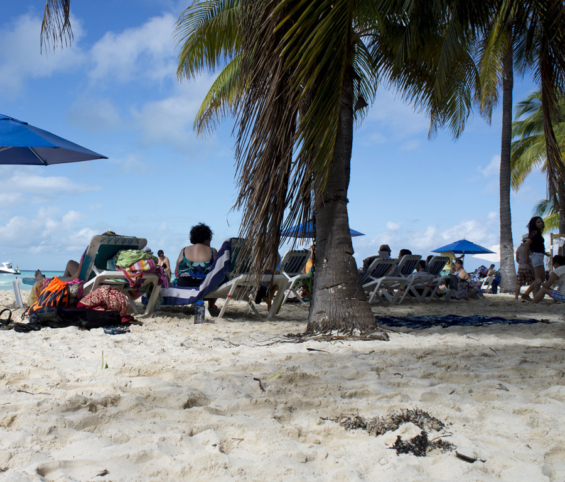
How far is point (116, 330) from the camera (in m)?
4.184
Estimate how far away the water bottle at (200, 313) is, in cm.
504.1
